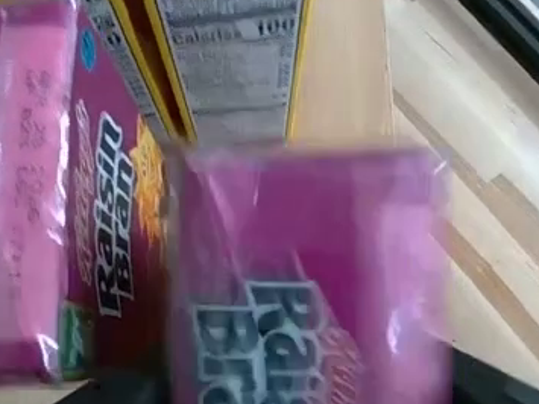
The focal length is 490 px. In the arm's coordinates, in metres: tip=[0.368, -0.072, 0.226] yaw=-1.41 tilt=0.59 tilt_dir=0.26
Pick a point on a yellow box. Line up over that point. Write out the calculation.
Yellow box: pixel (228, 20)
Going straight down, the gripper lands at: (292, 334)
Error right in the image ~ -0.015 m
Error up in the image ~ 0.080 m
Image right, in the arm's axes = (cos(yaw), sin(yaw)) = (cos(-1.41), sin(-1.41)) = (0.160, -0.987)
Image up, in the arm's axes = (-sin(yaw), cos(yaw)) = (0.987, 0.160)
Move = error right * image right + error up * image up = -0.015 * (0.160, -0.987) + 0.080 * (0.987, 0.160) = (0.077, 0.028) m
Goal = tip + move = (0.368, -0.072) + (0.077, 0.028) = (0.445, -0.044) m
Distance to move = sqrt(0.077**2 + 0.028**2) = 0.082 m
Lined up before moving (within 0.02 m)? 0.082 >= 0.02, so no
